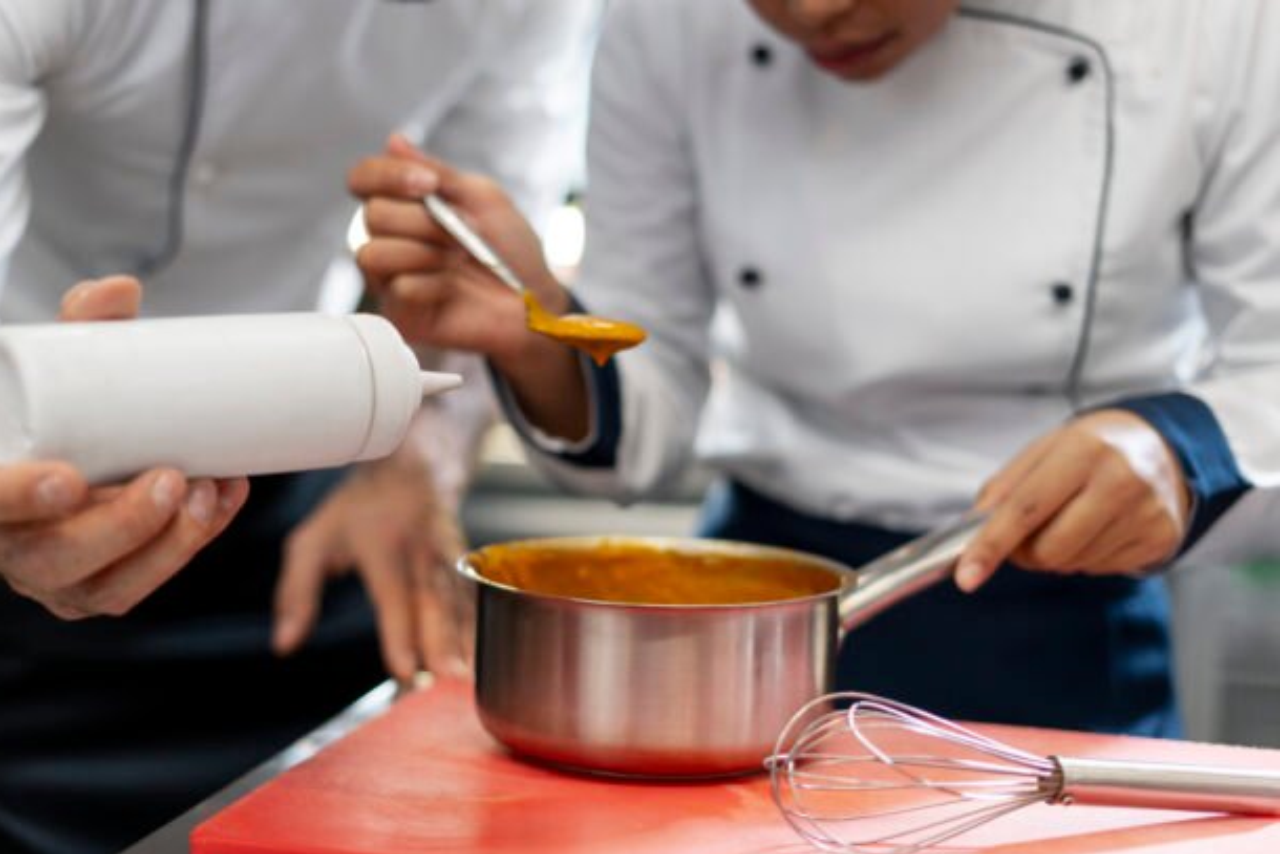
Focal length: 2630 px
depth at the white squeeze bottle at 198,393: 1.04 m
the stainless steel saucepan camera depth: 1.17 m
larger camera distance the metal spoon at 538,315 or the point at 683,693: The metal spoon at 538,315
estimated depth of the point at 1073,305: 1.49 m
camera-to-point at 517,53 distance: 1.80 m
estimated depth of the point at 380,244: 1.42 m
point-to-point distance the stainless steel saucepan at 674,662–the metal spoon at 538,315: 0.26 m
